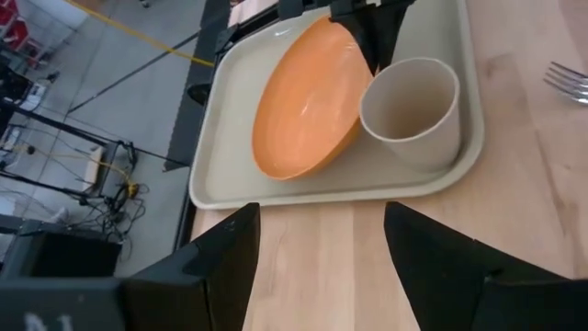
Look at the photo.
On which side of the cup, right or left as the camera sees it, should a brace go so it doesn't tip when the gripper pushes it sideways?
right

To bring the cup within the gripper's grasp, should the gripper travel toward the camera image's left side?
no

